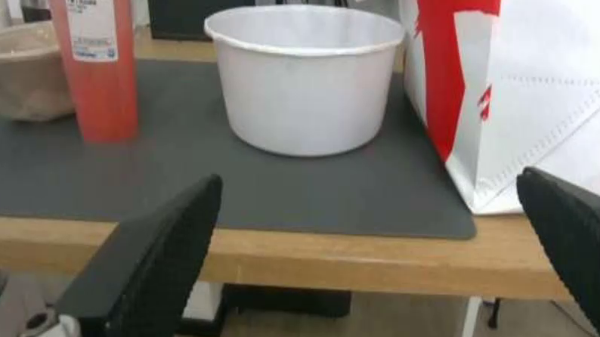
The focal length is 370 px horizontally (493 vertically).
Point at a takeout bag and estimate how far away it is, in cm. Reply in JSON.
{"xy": [572, 33], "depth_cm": 28.5}
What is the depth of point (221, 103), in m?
0.502
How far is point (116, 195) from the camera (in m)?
0.316
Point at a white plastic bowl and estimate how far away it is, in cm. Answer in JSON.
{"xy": [305, 76], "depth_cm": 34.4}
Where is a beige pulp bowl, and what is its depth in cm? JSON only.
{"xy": [17, 69], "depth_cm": 37.2}
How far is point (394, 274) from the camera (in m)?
0.276
